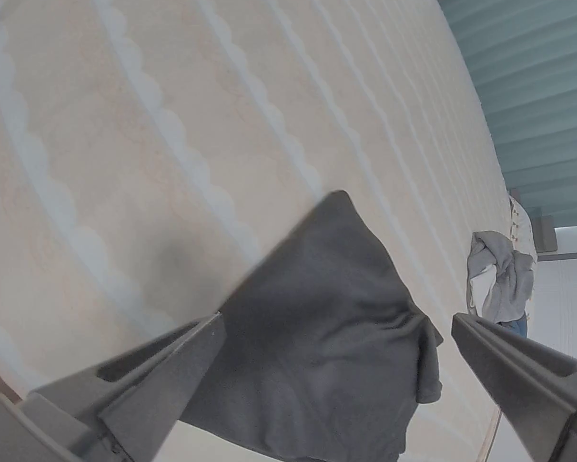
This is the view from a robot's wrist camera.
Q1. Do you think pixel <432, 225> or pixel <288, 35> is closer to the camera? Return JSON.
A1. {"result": "pixel <288, 35>"}

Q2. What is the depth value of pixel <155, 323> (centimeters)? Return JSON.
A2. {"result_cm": 13.3}

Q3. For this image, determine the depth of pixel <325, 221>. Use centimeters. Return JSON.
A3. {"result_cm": 19.6}

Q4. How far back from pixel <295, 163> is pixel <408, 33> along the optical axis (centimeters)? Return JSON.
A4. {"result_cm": 17.6}

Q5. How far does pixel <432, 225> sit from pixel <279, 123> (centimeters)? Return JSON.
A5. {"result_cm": 28.9}

